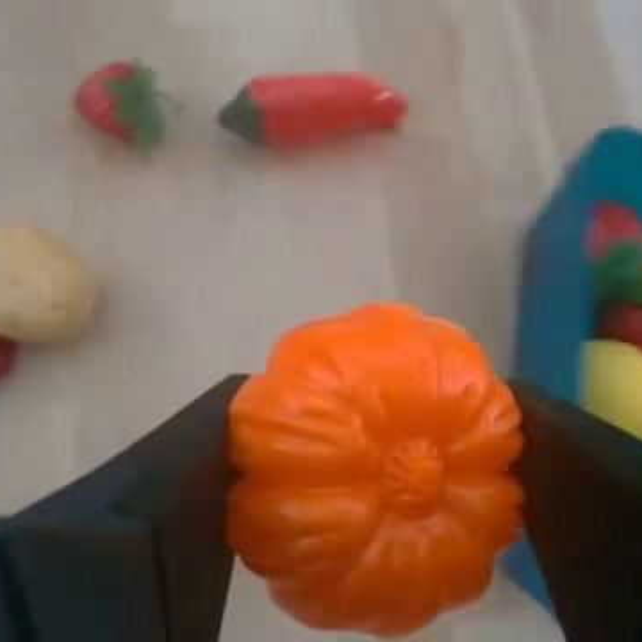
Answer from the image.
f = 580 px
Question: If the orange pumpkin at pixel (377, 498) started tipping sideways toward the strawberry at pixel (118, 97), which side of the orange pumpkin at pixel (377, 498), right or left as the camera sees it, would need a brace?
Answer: Left.

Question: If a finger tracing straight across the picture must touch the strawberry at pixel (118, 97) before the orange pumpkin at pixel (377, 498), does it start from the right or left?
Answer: Left.

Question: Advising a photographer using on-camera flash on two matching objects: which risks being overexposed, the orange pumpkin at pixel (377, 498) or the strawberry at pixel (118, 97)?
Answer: The orange pumpkin.

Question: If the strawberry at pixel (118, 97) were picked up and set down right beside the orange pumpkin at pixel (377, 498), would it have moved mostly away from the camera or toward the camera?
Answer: Toward the camera.

